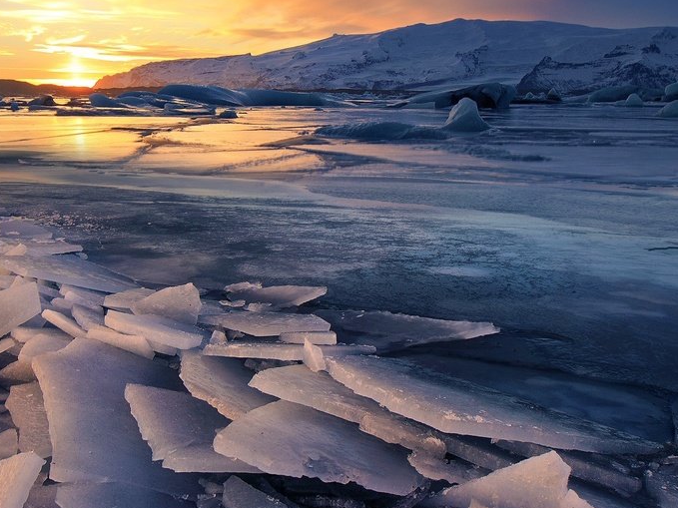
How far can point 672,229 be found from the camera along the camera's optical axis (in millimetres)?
3230

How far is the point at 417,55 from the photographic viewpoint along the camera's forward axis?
2884 inches

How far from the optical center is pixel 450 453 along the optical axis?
1.19 metres

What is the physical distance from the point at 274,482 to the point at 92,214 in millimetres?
2804

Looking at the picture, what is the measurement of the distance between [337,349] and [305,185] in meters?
3.46

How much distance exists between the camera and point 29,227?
295 cm

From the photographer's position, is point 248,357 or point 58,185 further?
point 58,185

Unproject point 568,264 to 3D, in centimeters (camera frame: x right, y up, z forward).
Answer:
(86, -4, 252)

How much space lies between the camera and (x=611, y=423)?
1.31 metres

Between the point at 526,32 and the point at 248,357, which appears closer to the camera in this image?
the point at 248,357

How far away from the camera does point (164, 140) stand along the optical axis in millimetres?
9595

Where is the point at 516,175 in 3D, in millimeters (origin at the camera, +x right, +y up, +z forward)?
(1447, 643, 5458)

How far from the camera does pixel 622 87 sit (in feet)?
102

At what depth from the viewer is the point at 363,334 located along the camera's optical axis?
1.78 m

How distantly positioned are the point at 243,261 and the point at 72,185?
2.79 metres

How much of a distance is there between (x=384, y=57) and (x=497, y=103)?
5303cm

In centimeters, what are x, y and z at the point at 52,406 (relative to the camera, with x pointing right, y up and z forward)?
(-57, -30, 128)

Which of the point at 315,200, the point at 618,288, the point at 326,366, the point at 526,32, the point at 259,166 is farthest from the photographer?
the point at 526,32

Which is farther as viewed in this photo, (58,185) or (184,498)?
(58,185)

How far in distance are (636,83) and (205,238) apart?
43129 millimetres

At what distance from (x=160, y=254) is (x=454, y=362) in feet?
4.89

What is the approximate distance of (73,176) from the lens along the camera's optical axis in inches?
209

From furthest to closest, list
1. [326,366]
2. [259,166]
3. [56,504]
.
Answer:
[259,166] > [326,366] > [56,504]
